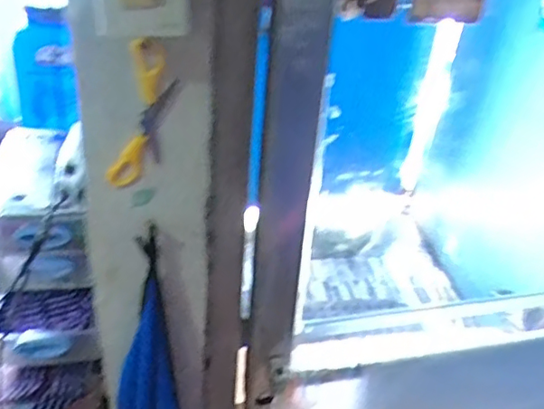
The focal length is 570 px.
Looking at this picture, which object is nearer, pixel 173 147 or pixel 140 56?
pixel 140 56

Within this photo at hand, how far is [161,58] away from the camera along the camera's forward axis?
51.6 centimetres

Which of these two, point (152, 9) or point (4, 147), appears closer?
point (152, 9)

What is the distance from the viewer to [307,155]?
661 millimetres

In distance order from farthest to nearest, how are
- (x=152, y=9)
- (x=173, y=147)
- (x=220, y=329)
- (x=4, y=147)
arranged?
(x=4, y=147) → (x=220, y=329) → (x=173, y=147) → (x=152, y=9)

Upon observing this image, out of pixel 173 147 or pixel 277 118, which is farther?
pixel 277 118

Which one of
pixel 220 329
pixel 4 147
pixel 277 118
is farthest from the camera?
pixel 4 147

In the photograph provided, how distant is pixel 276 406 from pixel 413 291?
149.3 centimetres

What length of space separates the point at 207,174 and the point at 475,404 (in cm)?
67.3

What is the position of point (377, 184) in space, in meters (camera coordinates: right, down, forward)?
(0.500, -0.097, 2.694)

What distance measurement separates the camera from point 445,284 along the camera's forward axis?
2256 mm

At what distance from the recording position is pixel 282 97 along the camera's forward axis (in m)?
0.619

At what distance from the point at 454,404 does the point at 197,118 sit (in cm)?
69.6

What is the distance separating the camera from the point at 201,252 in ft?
2.228

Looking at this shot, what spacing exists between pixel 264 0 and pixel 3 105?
3.775ft

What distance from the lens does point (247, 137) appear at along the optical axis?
2.106ft

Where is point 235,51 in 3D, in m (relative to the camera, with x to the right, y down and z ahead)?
(-0.037, -0.156, 0.574)

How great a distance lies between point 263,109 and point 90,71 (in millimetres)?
193

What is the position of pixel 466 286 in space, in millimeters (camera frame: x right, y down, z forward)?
(748, 313, 2185)

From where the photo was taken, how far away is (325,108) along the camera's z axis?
2.037 feet

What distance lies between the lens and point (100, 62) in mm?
509

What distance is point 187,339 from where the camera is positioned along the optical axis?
29.75 inches

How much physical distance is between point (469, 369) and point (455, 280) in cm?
137.6
